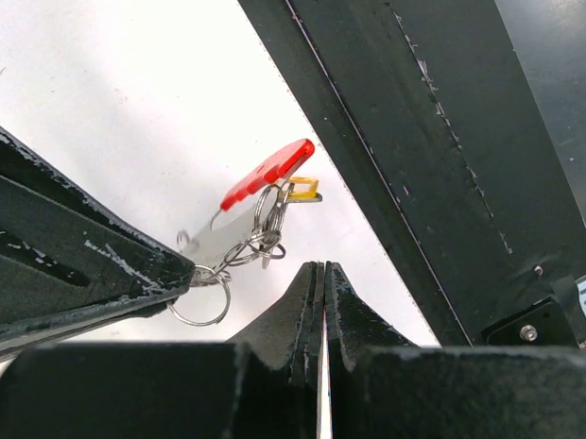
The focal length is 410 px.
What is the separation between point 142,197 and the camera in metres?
0.327

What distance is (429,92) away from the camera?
0.976ft

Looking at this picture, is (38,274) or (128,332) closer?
(38,274)

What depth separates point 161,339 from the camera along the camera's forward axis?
35.7 cm

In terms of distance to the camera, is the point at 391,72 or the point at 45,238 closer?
the point at 45,238

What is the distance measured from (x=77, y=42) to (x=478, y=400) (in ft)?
1.136

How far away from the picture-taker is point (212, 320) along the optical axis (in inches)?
13.80

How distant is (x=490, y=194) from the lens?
1.027ft

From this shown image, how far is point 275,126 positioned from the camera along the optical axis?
0.308m

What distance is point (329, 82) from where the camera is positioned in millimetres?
302

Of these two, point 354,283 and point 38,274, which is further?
point 354,283

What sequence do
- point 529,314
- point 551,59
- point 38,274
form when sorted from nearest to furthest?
1. point 38,274
2. point 551,59
3. point 529,314

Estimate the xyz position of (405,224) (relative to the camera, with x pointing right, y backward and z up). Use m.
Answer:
(0.091, -0.324, -0.004)

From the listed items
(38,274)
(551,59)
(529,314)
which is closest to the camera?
(38,274)

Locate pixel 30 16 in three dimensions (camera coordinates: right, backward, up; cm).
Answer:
(-18.0, -29.8, 14.0)

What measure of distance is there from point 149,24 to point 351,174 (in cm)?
17.8

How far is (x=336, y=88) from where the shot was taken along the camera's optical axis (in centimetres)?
30.3

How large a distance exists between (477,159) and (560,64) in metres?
0.091

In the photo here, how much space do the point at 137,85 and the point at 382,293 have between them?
0.246m

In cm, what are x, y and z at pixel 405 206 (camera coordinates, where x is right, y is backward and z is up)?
(9.0, -32.1, 1.1)

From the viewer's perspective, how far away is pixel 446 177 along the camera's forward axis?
0.312 meters

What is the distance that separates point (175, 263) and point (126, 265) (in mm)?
17

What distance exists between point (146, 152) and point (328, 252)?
0.519 feet
